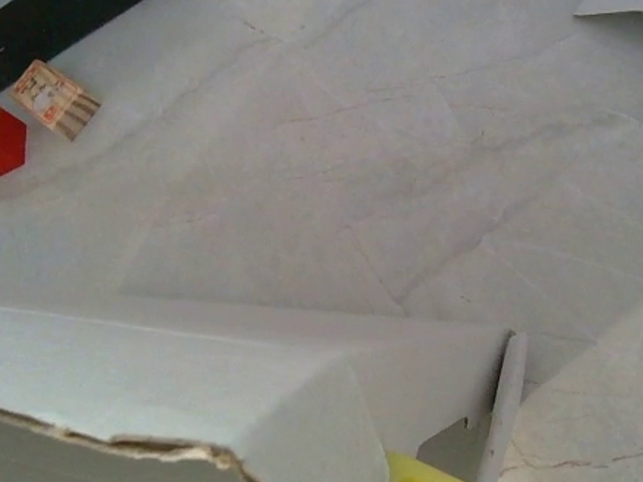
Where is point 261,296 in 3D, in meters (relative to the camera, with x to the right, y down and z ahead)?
(-0.025, 0.024, 0.245)

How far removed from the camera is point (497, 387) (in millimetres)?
180

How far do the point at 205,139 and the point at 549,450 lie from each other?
8.41 inches

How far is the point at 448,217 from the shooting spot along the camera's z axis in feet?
0.733

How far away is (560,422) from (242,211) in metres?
0.162

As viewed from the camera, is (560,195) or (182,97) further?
(182,97)

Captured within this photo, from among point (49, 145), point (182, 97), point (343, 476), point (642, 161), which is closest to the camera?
point (343, 476)

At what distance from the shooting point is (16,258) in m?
0.321

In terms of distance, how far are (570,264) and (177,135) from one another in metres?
0.205

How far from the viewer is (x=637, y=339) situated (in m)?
0.178

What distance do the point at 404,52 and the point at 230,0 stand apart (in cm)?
12.2

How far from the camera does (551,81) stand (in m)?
0.228

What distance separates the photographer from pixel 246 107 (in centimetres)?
29.4

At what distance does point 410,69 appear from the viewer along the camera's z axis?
261mm

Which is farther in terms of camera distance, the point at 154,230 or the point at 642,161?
the point at 154,230

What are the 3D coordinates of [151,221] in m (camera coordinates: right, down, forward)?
(-0.083, -0.009, 0.290)

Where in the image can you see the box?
(135,371)

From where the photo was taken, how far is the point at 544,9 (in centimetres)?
24.4
